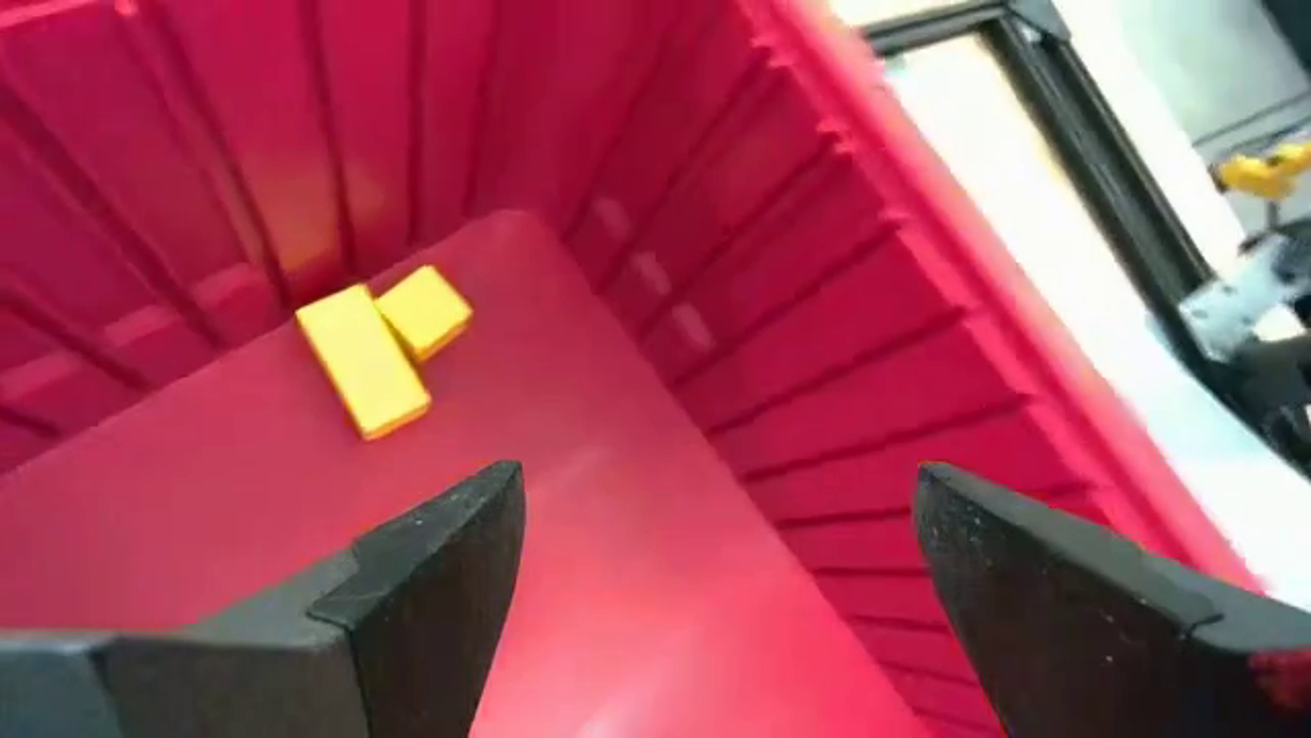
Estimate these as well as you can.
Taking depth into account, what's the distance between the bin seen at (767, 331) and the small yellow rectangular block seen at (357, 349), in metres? ~0.174 metres
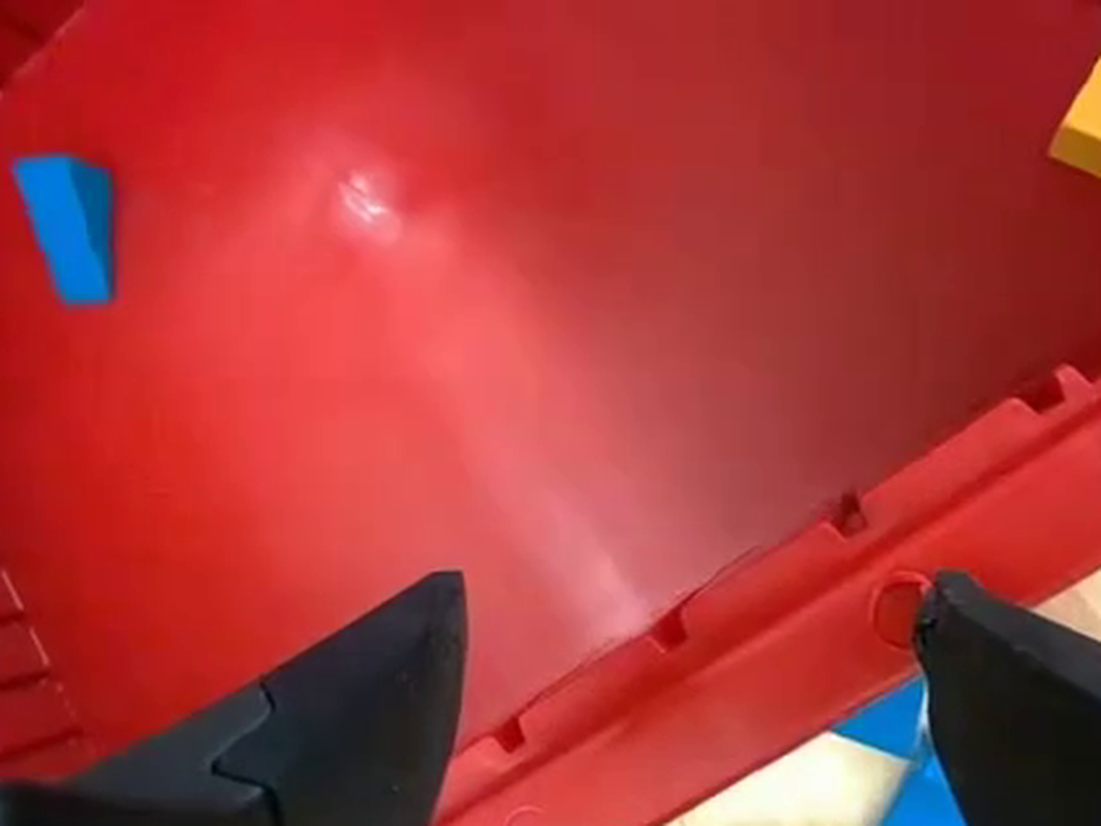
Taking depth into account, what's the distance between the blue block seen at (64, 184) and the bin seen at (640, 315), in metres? ~0.273 metres
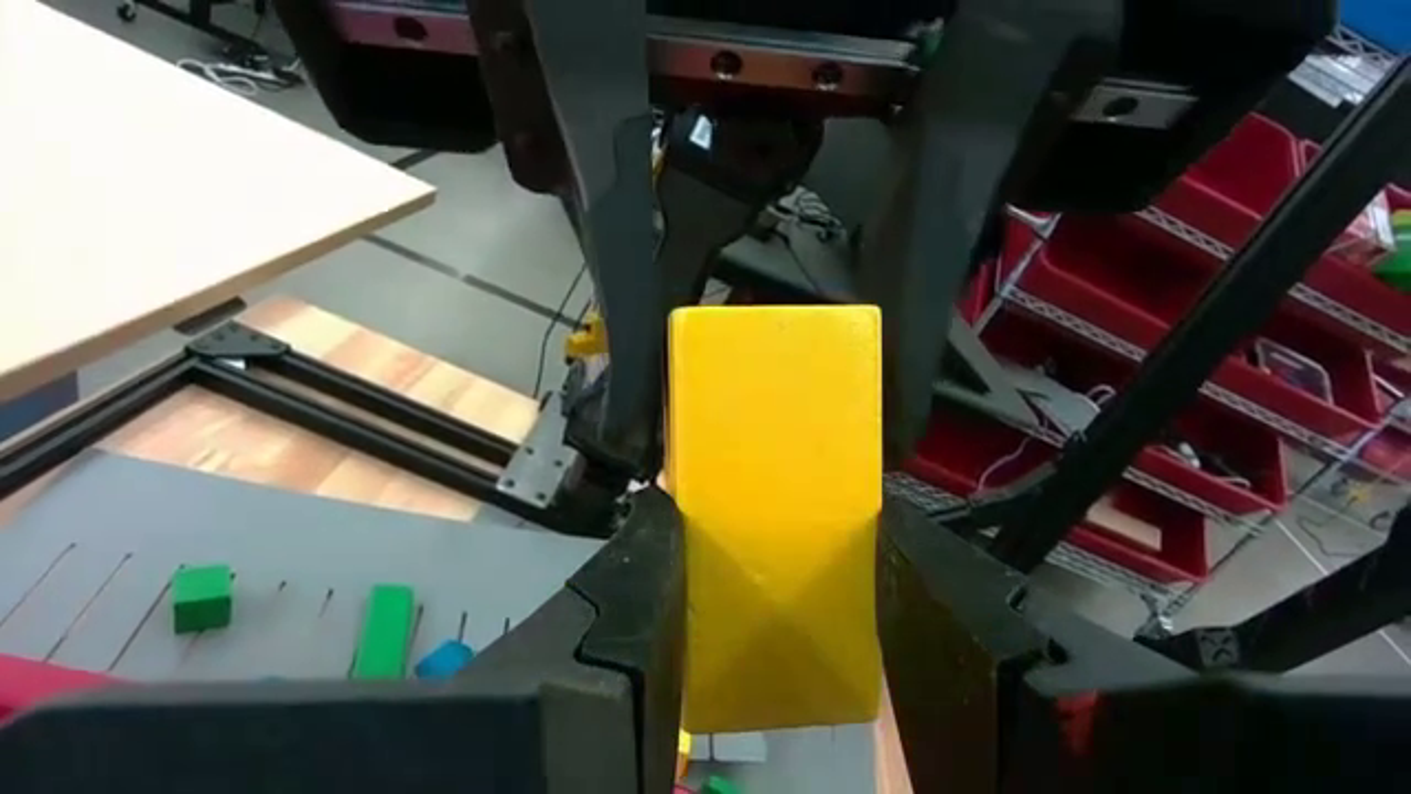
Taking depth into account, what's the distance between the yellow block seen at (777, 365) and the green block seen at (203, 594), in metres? ~0.505 metres
